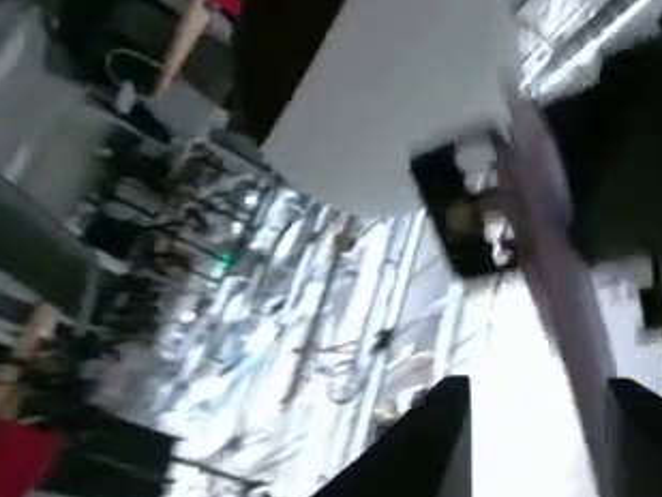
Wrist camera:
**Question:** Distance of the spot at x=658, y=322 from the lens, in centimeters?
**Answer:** 23.4

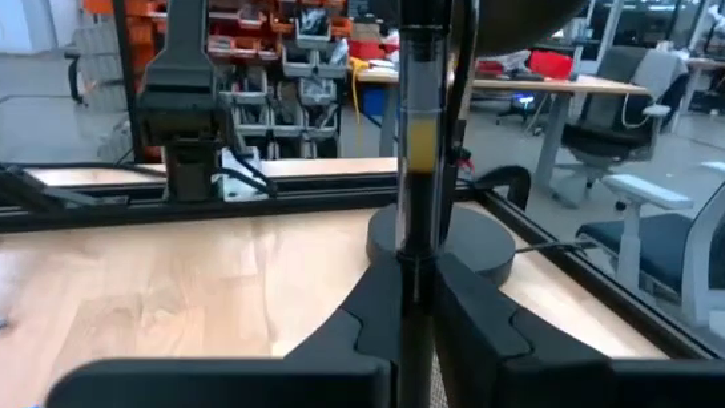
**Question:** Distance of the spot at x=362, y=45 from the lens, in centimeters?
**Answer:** 231.0

